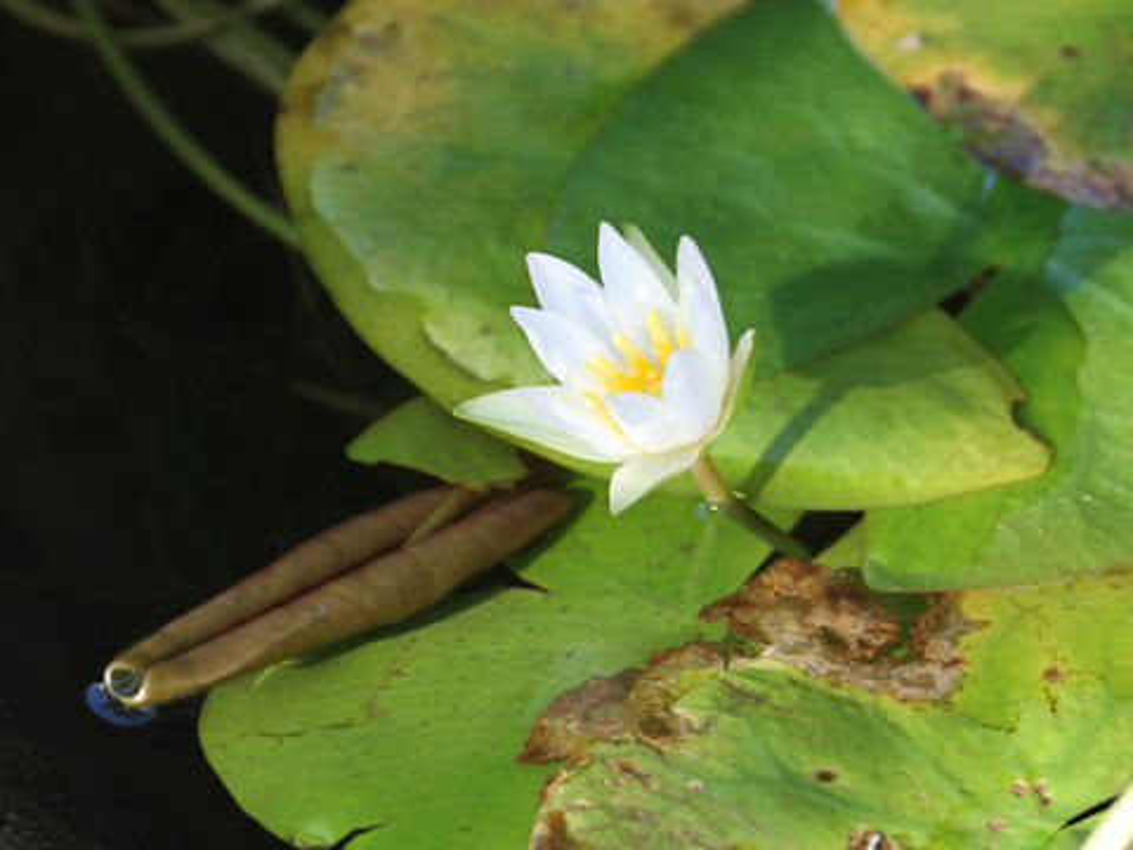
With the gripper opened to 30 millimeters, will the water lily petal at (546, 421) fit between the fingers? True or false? True.
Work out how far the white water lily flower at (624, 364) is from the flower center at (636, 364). 0.3 centimeters.
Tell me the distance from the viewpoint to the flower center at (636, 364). 42.4 centimeters.
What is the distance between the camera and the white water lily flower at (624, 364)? 42.5 centimeters.
